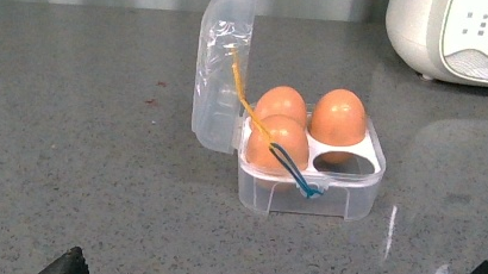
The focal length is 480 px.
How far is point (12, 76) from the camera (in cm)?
50.4
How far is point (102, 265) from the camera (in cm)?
27.8
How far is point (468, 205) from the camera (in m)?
0.347
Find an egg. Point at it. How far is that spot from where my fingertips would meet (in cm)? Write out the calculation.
Where the fingertips would meet: at (279, 266), depth ≈ 10.2 cm
Egg: at (282, 99), depth ≈ 34.7 cm
Forward = object depth − fingertip depth = 34.7 − 10.2 = 24.5 cm
Right of the fingertips ≈ 2.3 cm
Down from the fingertips ≈ -7.0 cm
Distance = √(forward² + right² + down²) = √(24.5² + 2.3² + (-7.0)²) = 25.6 cm
